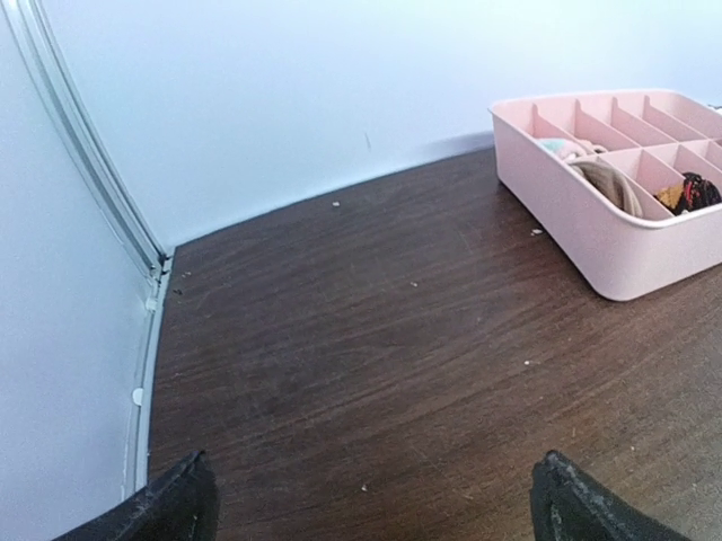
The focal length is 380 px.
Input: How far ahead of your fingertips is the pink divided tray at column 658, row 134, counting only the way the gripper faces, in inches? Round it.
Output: 11 in
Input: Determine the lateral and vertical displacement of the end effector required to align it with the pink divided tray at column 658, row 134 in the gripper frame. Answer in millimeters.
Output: right: 302 mm, up: 104 mm
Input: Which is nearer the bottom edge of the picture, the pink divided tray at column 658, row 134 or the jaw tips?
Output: the jaw tips
